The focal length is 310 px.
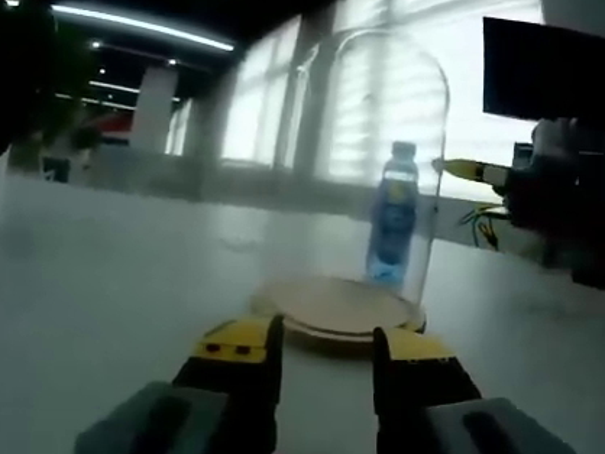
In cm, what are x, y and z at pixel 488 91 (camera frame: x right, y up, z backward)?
(60.8, 43.7, -80.2)

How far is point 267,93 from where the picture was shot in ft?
10.98

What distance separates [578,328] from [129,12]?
4305 millimetres

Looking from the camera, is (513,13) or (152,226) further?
(513,13)

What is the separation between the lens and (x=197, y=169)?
3.751 feet

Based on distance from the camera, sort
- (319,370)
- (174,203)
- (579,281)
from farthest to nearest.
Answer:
(174,203), (579,281), (319,370)

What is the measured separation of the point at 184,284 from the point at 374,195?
22.8 centimetres

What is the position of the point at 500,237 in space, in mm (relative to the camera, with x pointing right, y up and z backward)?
(740, -60, -988)

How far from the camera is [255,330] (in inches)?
4.29

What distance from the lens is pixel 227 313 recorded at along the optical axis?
27.6 centimetres

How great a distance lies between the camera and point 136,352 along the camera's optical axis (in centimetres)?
17.9

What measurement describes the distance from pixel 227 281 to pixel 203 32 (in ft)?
13.94

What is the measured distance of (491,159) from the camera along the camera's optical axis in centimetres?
127.1

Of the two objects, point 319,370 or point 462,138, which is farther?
point 462,138

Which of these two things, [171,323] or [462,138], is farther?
[462,138]

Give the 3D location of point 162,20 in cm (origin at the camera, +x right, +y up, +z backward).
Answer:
(-187.3, 249.4, -293.4)

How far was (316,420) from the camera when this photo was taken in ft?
0.49

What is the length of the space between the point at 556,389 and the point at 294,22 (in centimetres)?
381.6

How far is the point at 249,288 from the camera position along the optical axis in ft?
1.17

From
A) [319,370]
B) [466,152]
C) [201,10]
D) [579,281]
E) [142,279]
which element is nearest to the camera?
[319,370]

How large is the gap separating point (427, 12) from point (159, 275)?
2138 millimetres

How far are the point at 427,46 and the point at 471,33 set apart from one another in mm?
323

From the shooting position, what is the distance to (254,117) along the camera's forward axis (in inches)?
139.45
